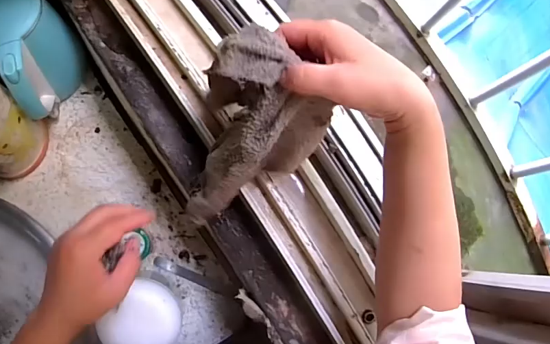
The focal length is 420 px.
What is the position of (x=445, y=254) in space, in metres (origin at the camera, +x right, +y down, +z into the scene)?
(0.143, 0.065, 0.321)

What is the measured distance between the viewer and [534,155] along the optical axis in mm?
783

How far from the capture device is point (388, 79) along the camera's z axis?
284 mm

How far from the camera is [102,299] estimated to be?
0.313 metres

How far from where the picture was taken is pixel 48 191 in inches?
23.63

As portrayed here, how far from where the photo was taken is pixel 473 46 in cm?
77.0

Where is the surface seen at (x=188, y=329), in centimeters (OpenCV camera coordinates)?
(-12.4, 24.7, 61.7)

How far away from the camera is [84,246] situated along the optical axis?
0.307 metres

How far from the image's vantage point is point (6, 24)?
42.7cm

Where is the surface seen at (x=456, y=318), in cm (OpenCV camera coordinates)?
(15.8, 11.9, 31.4)

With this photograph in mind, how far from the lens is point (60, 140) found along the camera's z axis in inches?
24.26

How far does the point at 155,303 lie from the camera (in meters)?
0.471

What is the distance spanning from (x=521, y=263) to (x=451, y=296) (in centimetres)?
33.0

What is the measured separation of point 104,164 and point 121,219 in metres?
0.329

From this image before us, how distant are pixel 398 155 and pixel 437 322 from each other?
0.445ft
